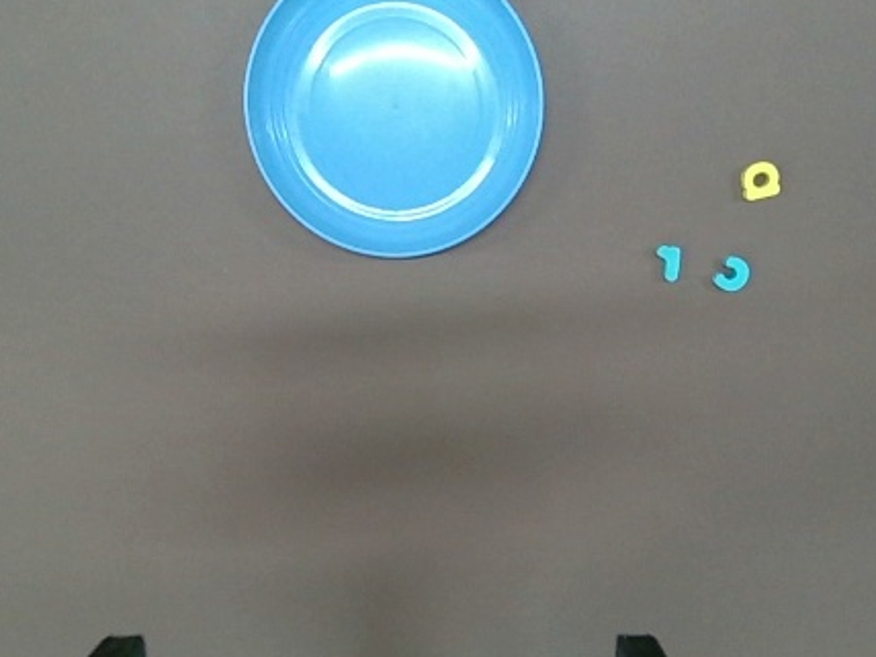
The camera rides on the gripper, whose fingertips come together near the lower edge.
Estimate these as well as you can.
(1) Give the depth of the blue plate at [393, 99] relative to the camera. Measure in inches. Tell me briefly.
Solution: About 21.2 inches from the camera.
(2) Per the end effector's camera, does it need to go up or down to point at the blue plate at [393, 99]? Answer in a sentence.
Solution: The gripper should go up.
